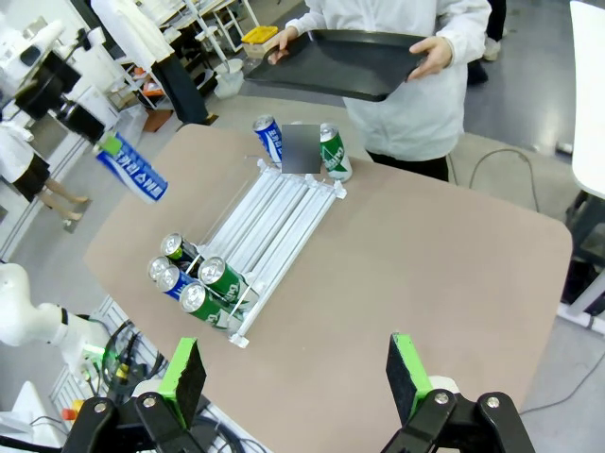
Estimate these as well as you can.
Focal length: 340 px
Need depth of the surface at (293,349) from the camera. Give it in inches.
22.8
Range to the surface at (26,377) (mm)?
2072
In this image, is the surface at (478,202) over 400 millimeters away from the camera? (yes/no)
yes
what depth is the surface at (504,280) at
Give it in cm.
50.8
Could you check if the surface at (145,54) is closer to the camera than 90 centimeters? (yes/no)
no
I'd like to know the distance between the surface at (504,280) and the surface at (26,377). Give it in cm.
332.9
